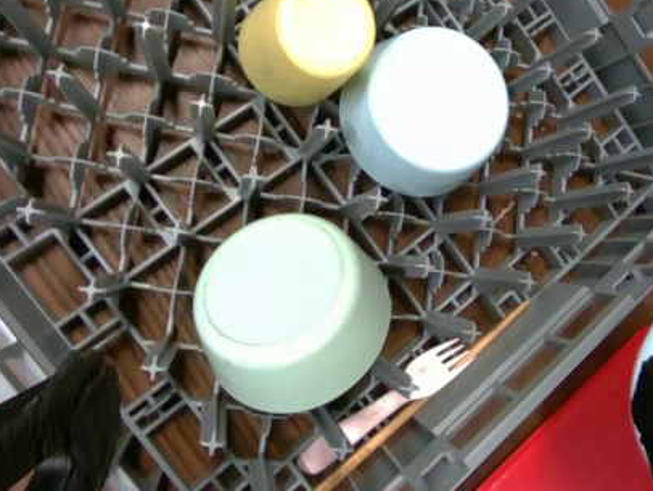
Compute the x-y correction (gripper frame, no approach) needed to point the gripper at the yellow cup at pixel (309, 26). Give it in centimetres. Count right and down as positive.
(-3.6, -3.3)
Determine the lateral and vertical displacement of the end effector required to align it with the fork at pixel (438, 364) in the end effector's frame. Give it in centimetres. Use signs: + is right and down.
(4.2, 17.8)
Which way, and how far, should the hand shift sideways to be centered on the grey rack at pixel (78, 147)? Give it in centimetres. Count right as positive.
-20.2
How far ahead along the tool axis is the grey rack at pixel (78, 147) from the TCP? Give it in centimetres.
26.1
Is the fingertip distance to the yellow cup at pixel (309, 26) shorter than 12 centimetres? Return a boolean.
False
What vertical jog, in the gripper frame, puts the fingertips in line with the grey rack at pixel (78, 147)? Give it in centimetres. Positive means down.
4.9
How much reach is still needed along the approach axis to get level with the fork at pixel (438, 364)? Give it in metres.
0.194
